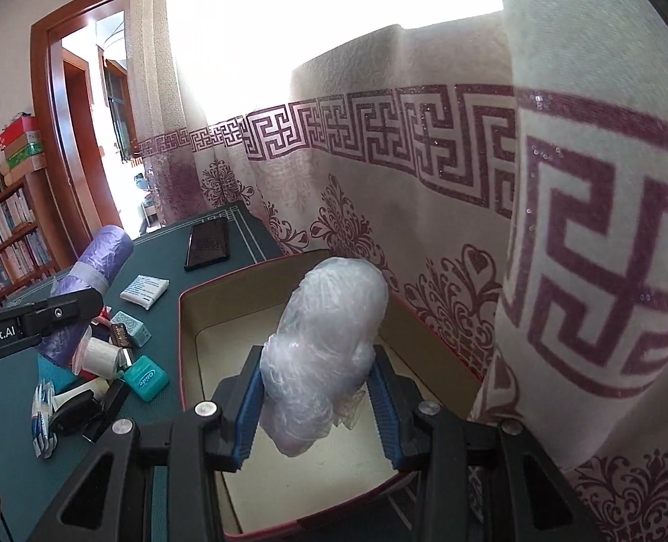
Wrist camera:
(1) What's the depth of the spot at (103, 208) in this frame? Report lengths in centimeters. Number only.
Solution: 186.4
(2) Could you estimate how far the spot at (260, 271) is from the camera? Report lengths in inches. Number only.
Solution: 12.1
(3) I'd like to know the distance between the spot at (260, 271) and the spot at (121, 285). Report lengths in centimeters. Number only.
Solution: 30.4
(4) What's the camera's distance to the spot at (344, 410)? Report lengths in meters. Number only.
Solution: 0.106
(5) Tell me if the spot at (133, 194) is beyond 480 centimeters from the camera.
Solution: no
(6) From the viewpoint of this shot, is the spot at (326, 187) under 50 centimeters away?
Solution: yes
